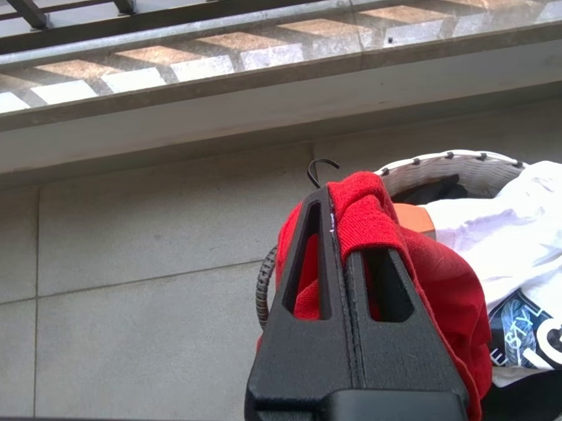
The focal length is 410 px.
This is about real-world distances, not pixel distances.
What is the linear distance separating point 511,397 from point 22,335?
0.886 metres

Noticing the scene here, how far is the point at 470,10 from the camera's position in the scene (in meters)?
0.616

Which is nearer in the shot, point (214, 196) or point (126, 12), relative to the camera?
point (126, 12)

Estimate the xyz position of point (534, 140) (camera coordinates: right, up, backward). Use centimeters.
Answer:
(54.9, 15.3, -84.6)

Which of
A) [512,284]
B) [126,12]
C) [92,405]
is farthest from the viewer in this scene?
[92,405]

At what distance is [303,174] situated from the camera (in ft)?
2.851

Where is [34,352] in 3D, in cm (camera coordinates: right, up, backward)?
(-49.7, -28.7, -82.7)

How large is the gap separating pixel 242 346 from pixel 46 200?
0.545m

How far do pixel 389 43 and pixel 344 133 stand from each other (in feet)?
0.939

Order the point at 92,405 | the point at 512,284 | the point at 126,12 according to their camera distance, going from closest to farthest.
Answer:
1. the point at 512,284
2. the point at 126,12
3. the point at 92,405

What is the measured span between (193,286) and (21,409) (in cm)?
39.9

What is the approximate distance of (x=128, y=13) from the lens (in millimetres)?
599

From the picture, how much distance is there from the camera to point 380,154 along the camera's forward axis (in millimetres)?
868

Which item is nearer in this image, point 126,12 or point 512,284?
point 512,284

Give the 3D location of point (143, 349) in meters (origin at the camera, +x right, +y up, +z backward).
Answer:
(-0.271, -0.277, -0.806)

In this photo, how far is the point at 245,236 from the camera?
85.0cm

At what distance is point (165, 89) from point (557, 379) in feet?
2.129

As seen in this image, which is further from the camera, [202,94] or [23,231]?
[23,231]

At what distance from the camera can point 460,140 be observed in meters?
0.862

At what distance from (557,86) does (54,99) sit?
0.946 metres

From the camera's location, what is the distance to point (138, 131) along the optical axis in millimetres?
769

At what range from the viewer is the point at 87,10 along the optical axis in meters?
0.606

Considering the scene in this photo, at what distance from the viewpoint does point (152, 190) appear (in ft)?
2.948
